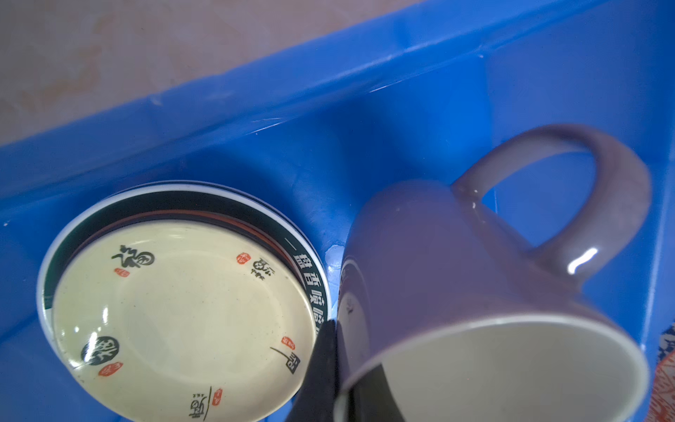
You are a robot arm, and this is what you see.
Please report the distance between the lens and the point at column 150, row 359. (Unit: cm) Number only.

16.0

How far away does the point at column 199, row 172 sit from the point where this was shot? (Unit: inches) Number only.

6.4

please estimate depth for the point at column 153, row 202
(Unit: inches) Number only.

5.2

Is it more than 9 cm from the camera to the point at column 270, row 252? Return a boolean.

True

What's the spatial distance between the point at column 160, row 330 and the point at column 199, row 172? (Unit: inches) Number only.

4.0

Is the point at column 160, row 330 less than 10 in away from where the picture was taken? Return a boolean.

True

